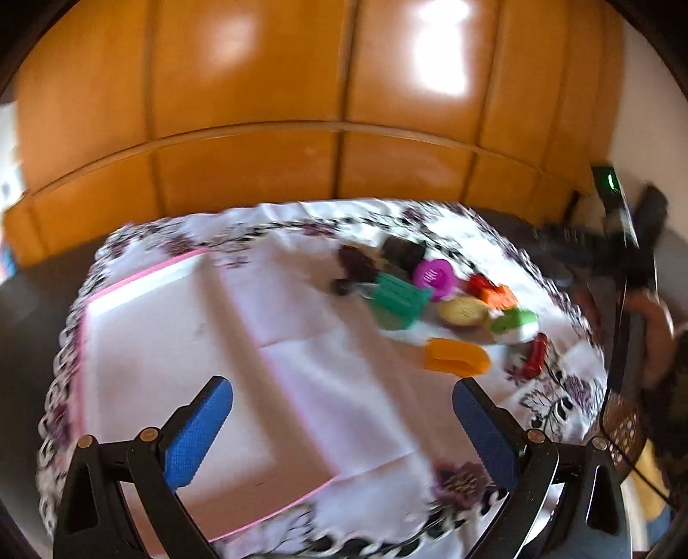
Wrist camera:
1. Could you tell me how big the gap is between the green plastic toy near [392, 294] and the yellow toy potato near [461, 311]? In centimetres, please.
2
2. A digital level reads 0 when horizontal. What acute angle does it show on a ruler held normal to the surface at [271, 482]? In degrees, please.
88
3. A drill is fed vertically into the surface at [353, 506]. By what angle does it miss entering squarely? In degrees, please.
2
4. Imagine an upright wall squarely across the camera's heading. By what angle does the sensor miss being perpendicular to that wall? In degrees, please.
52
